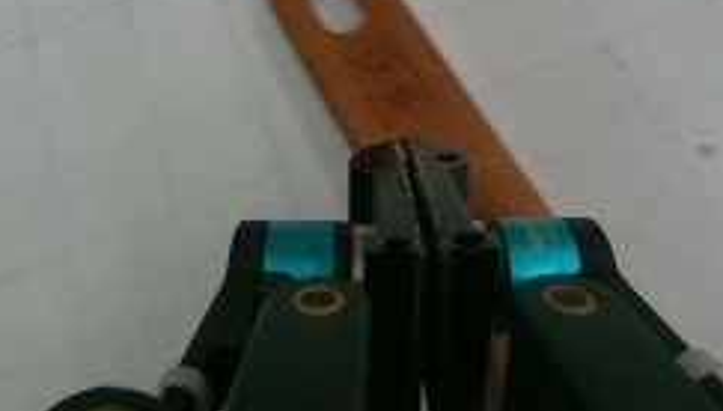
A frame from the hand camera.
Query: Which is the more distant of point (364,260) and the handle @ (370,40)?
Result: the handle @ (370,40)
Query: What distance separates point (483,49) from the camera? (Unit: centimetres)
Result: 14 cm
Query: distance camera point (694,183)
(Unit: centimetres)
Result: 12 cm
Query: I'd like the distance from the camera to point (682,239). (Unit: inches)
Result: 5 in
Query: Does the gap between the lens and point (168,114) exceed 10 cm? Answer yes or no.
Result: yes
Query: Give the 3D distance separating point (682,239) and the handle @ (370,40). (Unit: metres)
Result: 0.07 m
